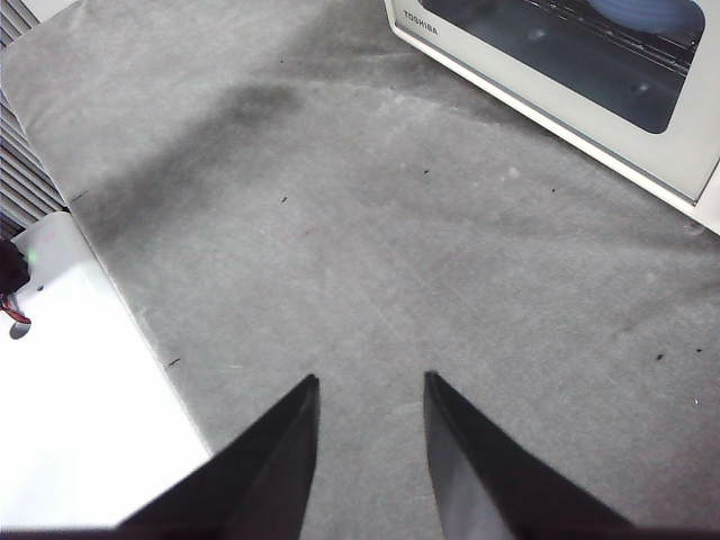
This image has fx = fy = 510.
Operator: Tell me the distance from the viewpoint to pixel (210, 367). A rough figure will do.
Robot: 0.37 m.
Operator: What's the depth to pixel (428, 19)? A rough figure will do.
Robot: 0.42 m.
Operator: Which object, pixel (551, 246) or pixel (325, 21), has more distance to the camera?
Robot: Pixel (325, 21).
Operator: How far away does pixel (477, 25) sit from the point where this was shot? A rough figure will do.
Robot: 0.38 m.
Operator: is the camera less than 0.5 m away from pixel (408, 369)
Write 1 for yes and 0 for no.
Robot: 1
